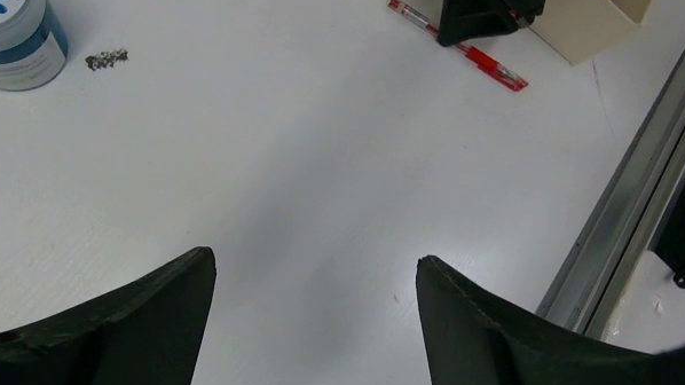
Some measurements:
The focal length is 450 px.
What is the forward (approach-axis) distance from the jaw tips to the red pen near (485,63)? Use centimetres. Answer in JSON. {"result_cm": 28.0}
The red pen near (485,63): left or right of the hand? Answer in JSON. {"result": "right"}
